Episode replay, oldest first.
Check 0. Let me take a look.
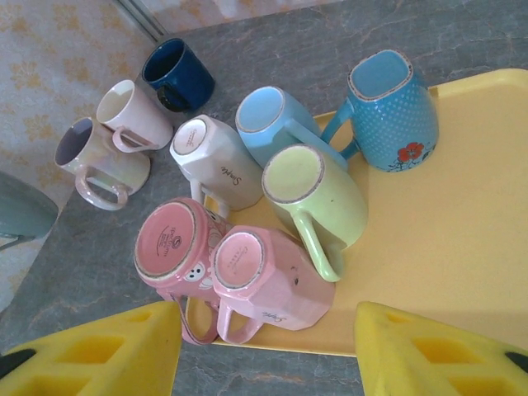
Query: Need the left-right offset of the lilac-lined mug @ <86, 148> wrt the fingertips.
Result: Close to 25.3 cm left.
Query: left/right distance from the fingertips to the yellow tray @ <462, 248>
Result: 17.0 cm right.
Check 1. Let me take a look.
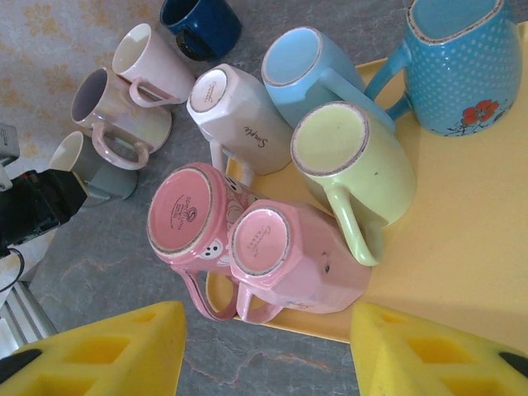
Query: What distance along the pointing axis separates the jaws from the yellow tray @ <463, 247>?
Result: Around 13.5 cm to go.
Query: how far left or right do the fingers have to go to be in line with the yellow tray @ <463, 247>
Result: Estimate: 15.0 cm right.
